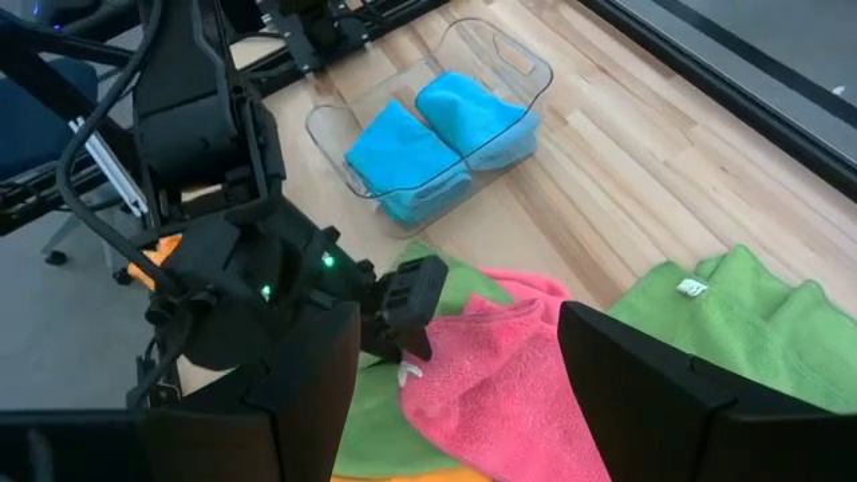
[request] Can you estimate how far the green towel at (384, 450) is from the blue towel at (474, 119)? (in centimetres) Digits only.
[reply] 37.2
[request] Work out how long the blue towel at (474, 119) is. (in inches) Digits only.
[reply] 6.5
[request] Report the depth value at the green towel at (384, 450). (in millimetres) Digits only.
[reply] 404
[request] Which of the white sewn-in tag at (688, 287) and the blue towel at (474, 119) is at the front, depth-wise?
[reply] white sewn-in tag
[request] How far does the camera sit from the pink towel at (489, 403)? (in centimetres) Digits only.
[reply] 39.0
